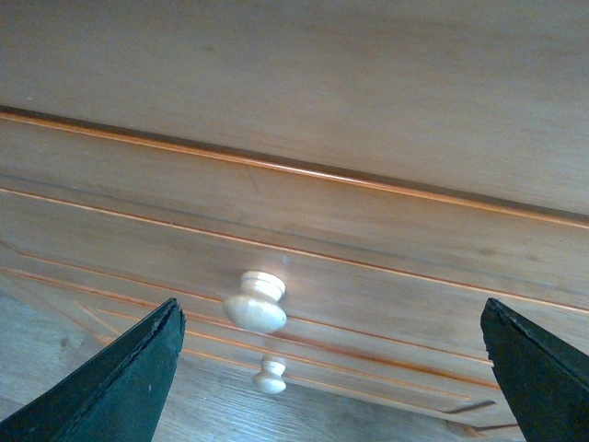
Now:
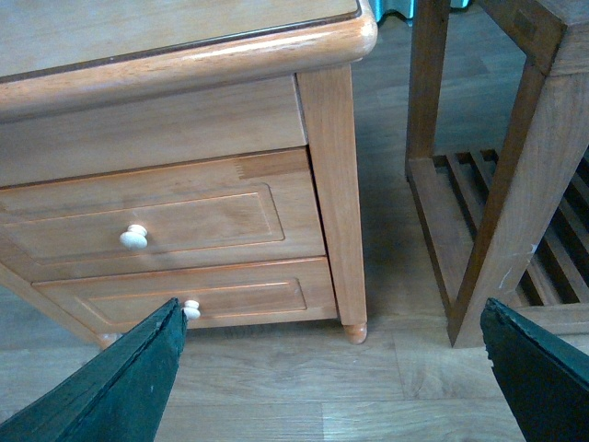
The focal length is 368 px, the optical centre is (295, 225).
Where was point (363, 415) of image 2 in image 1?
out of view
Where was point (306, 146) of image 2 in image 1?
out of view
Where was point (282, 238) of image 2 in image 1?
hidden
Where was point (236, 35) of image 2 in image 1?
out of view
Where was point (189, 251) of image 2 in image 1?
[341, 332]
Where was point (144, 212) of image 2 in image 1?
[310, 263]
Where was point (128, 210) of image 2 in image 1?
[273, 249]
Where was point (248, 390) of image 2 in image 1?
out of view
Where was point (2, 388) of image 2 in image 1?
out of view
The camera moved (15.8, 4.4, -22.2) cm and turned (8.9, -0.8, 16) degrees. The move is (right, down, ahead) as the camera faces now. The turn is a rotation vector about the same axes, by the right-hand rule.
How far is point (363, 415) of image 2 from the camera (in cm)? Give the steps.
Same point in image 1: out of view, so can't triangulate
Depth: about 52.4 cm
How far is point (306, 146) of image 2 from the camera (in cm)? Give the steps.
Same point in image 1: out of view, so can't triangulate
Depth: about 29.7 cm
